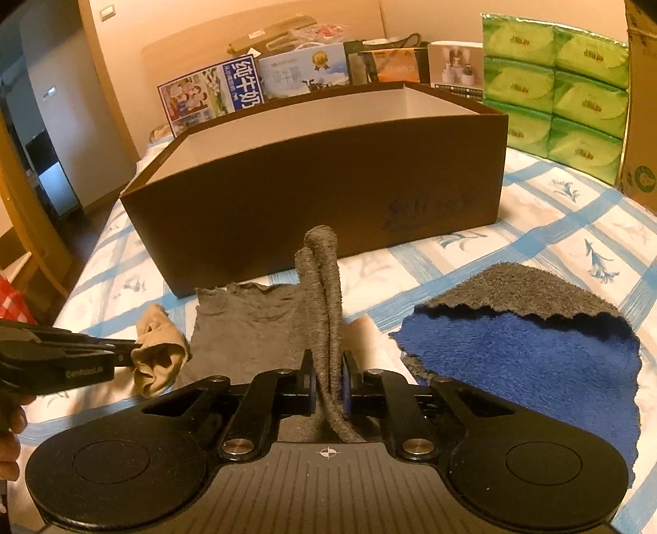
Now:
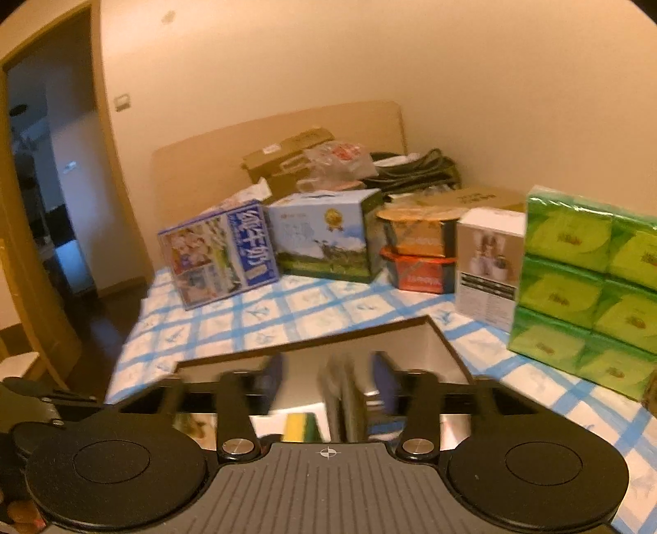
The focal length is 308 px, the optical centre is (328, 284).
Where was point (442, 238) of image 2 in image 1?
[417, 64]
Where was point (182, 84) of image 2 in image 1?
out of view
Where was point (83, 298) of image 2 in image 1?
[69, 218]
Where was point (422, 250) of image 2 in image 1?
[400, 77]
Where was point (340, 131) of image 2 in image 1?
[322, 20]
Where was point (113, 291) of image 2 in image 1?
[99, 204]
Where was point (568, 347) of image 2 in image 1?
[536, 130]
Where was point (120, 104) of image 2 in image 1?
[105, 15]
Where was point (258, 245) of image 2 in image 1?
[250, 90]
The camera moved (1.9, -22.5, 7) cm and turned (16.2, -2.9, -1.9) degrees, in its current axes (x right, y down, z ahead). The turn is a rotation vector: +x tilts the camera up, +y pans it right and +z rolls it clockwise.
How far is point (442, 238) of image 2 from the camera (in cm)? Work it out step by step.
Same point in image 1: (417, 64)
Lens distortion: too large to triangulate
Depth by eye ≈ 56.9 cm
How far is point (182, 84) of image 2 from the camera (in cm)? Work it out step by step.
Same point in image 1: out of view, so can't triangulate
Depth by eye ≈ 118.4 cm
